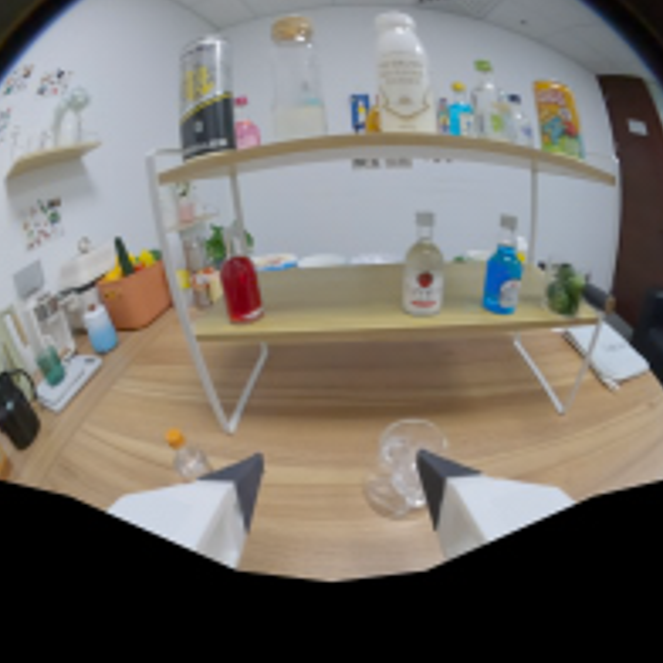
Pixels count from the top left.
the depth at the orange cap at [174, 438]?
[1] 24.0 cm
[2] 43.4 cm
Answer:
1
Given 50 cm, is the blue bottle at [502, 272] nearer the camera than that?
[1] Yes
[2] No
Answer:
1
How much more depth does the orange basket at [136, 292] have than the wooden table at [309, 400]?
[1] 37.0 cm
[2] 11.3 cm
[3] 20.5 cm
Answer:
3
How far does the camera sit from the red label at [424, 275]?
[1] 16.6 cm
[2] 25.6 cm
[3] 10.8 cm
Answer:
2
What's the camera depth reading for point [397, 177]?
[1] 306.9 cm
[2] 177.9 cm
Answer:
2
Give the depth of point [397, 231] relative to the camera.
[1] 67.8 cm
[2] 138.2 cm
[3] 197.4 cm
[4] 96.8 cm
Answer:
3
